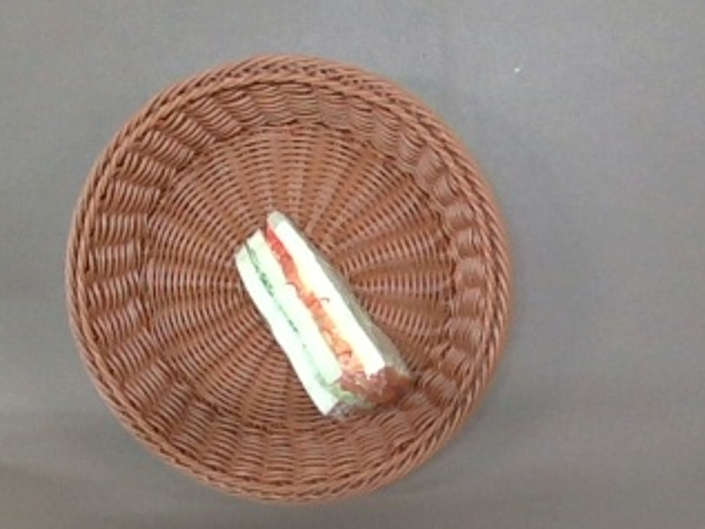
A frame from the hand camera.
- Calculate the distance from point [521, 267] to point [247, 21].
(A) 16 centimeters
(B) 6 centimeters
(C) 25 centimeters
(D) 10 centimeters
- C
- Calculate the distance from point [403, 14] to point [159, 474].
(A) 37 centimeters
(B) 163 centimeters
(C) 18 centimeters
(D) 78 centimeters
- A
- Calculate the distance from point [408, 323] to point [283, 181].
(A) 8 centimeters
(B) 13 centimeters
(C) 20 centimeters
- B
- how far away is point [112, 236] from the camera in this shot
(A) 31 centimeters
(B) 16 centimeters
(C) 8 centimeters
(D) 60 centimeters
- D
- Could you estimate how far point [283, 181] is from the camera?
(A) 28 centimeters
(B) 61 centimeters
- B
- What's the depth to point [159, 474]?
(A) 577 centimeters
(B) 64 centimeters
(C) 133 centimeters
(D) 278 centimeters
- B
- From the camera, how far is point [521, 267]?
(A) 61 centimeters
(B) 131 centimeters
(C) 29 centimeters
- A
